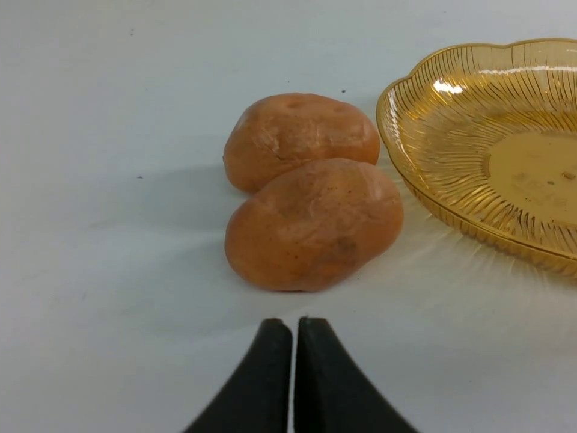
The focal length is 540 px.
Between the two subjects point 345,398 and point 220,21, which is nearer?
point 345,398

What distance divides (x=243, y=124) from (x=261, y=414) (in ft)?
0.838

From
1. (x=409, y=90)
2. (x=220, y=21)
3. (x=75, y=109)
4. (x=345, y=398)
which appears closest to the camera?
(x=345, y=398)

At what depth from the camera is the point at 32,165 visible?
37.8cm

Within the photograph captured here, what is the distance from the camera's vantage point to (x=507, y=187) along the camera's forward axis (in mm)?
348

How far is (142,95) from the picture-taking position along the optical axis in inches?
17.83

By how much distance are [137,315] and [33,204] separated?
12.4cm

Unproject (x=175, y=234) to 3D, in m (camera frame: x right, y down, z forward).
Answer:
(-0.068, 0.011, 0.325)

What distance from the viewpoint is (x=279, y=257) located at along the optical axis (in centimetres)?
25.6

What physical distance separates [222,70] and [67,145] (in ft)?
0.519

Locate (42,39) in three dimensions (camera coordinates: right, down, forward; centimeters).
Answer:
(-24.3, -17.4, 53.9)

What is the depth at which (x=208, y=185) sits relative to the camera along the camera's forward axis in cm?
36.0

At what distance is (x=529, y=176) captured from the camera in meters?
0.355

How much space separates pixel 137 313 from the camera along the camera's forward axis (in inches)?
10.98

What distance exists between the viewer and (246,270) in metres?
0.270

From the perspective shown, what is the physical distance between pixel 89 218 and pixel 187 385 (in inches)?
5.51

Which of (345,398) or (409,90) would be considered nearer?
(345,398)

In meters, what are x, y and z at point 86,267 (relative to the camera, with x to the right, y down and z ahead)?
(-0.113, 0.029, 0.304)

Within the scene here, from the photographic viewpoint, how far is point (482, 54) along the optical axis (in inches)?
16.01

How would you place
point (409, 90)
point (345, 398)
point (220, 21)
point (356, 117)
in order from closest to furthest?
point (345, 398) < point (356, 117) < point (409, 90) < point (220, 21)

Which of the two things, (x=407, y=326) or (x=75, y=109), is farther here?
(x=75, y=109)

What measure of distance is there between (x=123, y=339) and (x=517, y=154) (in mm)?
279

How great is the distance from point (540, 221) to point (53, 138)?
1.111 ft
